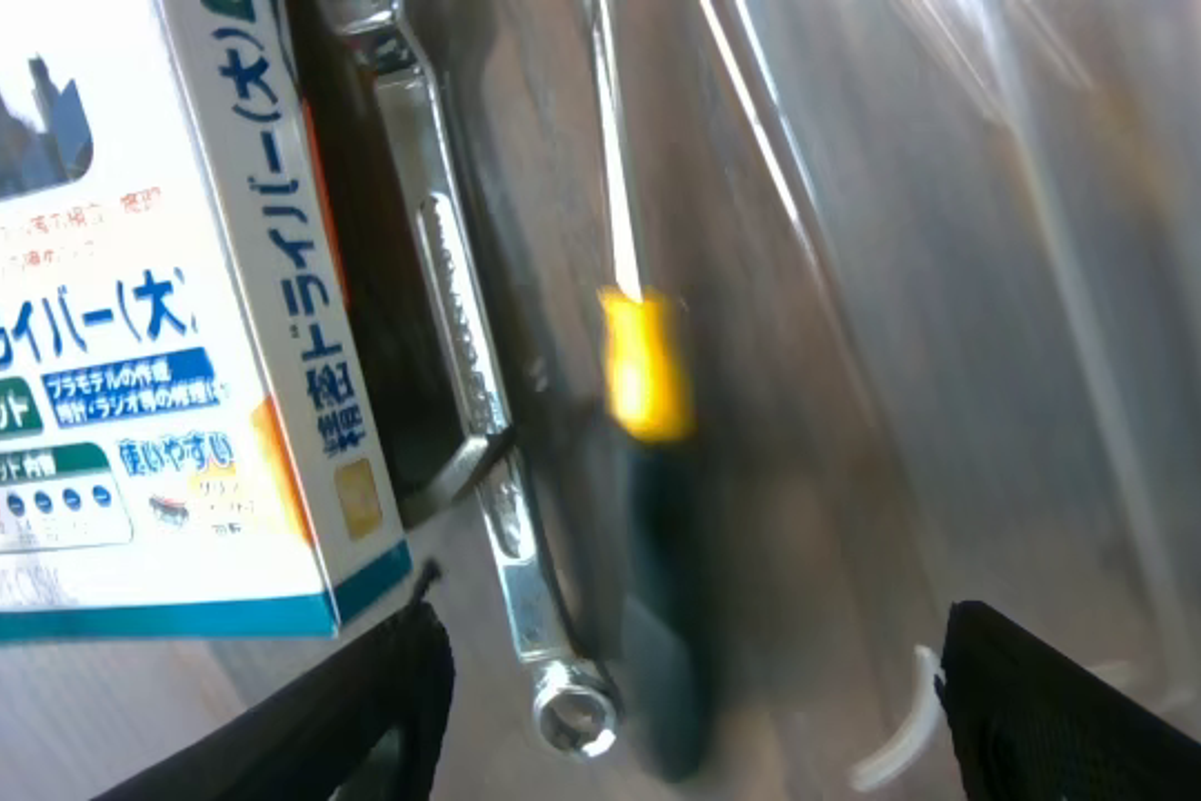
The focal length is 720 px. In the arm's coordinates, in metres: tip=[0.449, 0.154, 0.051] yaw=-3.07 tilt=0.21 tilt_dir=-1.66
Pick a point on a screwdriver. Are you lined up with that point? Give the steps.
Screwdriver: pixel (646, 379)
Going straight down, the gripper lands at: (683, 495)
Offset right in the picture ~ -0.008 m
Offset up in the picture ~ 0.027 m
Picture right, in the arm's axes = (cos(yaw), sin(yaw)) = (cos(-3.07), sin(-3.07)) = (-0.997, -0.072)
Picture up, in the arm's axes = (-sin(yaw), cos(yaw)) = (0.072, -0.997)
Move = offset right * picture right + offset up * picture up = -0.008 * (-0.997, -0.072) + 0.027 * (0.072, -0.997) = (0.010, -0.026) m
New position = tip + move = (0.449, 0.154) + (0.010, -0.026) = (0.459, 0.128) m
Distance to move = sqrt(0.010**2 + (-0.026)**2) = 0.028 m
Lined up (within 0.02 m)? 0.028 >= 0.02, so no
